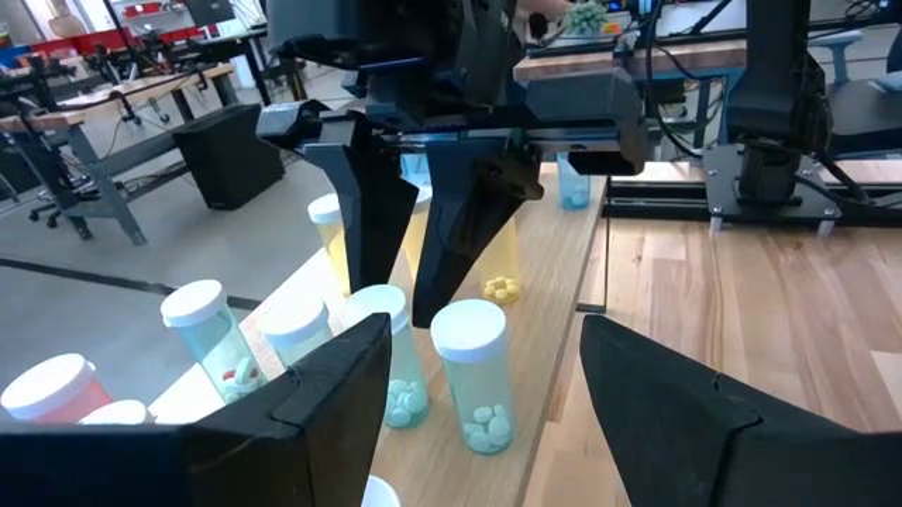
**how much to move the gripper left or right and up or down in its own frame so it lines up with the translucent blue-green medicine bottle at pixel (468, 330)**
Left 0.5 cm; down 2.1 cm

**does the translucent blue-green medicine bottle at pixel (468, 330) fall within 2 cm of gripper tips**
No

